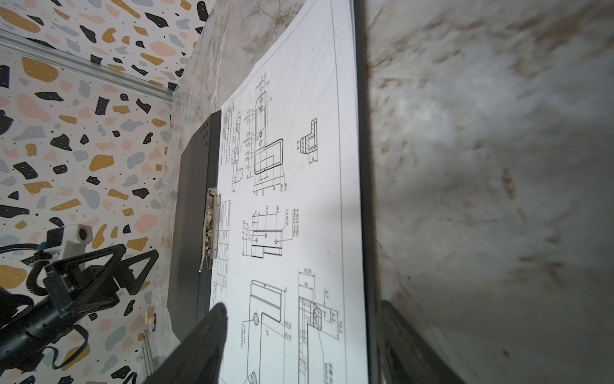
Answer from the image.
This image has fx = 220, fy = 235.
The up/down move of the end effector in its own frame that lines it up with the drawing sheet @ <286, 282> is 1.3 inches down.
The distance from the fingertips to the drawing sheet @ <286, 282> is 2.2 inches.
